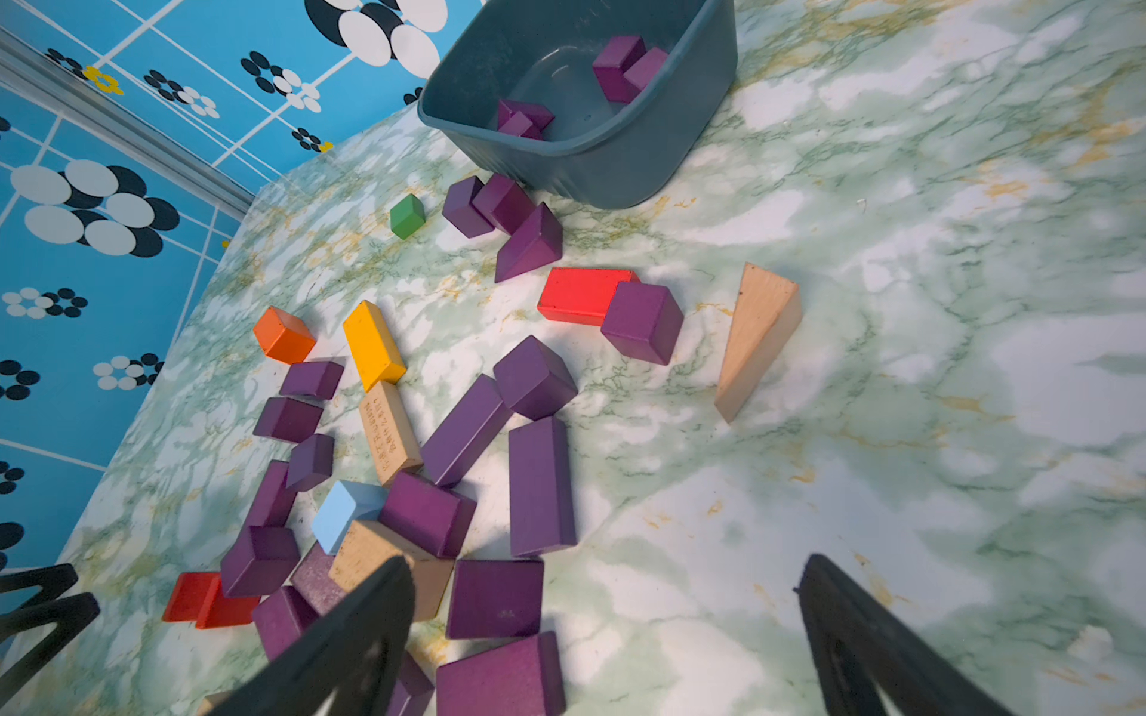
1. Measuring horizontal pixel position from the image's left edge, is the red block at <579, 292> nearer to that edge than the tan block at <391, 441>?
no
2. Is the horizontal gap from the tan block at <391, 441> to the left edge bigger than half the image width?
no
